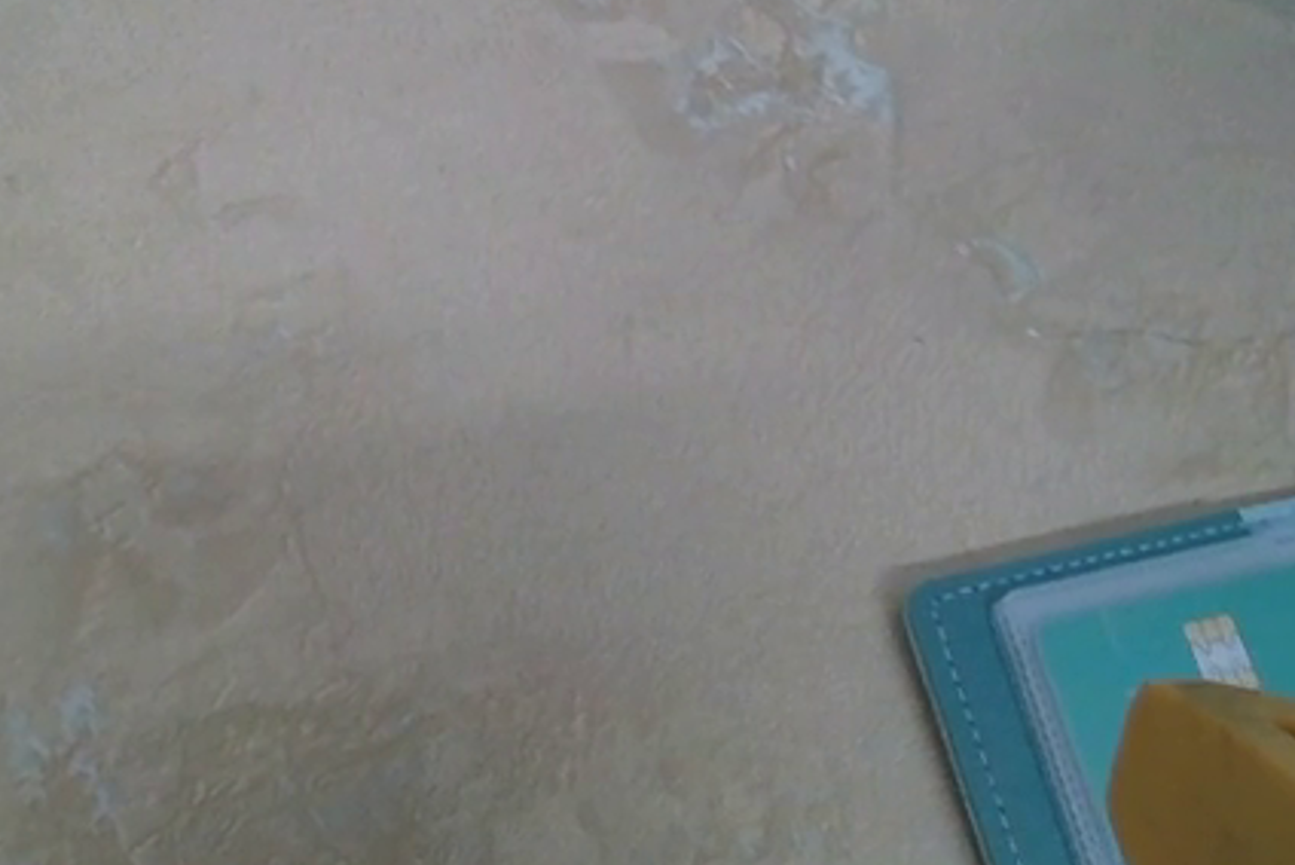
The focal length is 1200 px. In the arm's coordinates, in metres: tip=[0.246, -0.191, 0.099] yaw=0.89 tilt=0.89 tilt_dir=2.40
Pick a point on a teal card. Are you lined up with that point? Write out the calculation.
Teal card: pixel (1290, 631)
Going straight down, the gripper lands at: (462, 798)
Error right in the picture ≈ 0.126 m
Error up in the picture ≈ 0.024 m
Picture right, in the arm's axes = (cos(yaw), sin(yaw)) = (cos(0.89), sin(0.89)) = (0.629, 0.777)
Picture up, in the arm's axes = (-sin(yaw), cos(yaw)) = (-0.777, 0.629)
Move = error right * picture right + error up * picture up = 0.126 * (0.629, 0.777) + 0.024 * (-0.777, 0.629) = (0.061, 0.113) m
Target = tip + move = (0.246, -0.191) + (0.061, 0.113) = (0.307, -0.078) m
Distance to move = sqrt(0.061^2 + 0.113^2) = 0.128 m
Lined up (within 0.02 m)? 0.128 >= 0.02, so no
